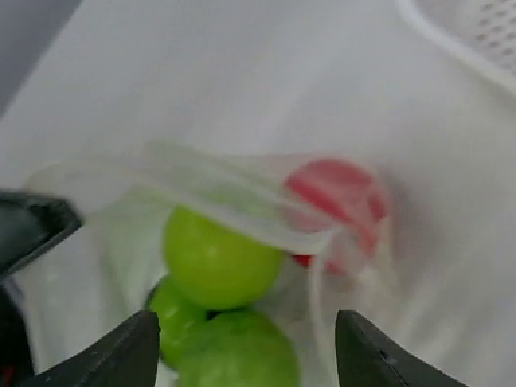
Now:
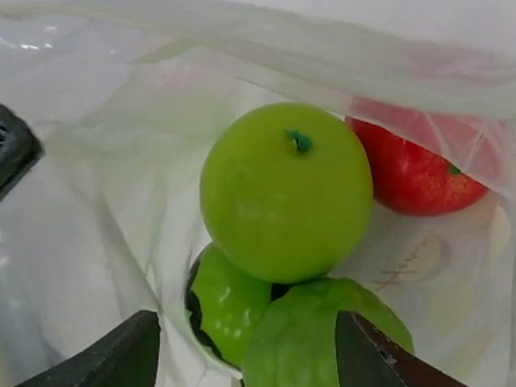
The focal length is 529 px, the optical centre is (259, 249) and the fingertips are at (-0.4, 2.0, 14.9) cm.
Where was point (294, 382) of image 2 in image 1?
[211, 379]
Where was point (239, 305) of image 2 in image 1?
[181, 322]
